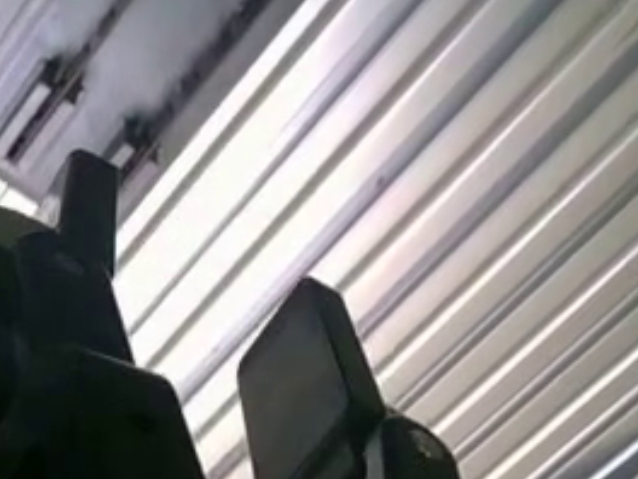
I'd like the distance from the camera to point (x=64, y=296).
about 0.107 m

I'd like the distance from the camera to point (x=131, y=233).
about 0.376 m

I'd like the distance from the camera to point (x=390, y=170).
about 0.381 m

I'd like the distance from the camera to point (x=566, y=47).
about 0.370 m

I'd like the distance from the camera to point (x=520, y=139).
about 0.383 m

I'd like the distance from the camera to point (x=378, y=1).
about 0.352 m

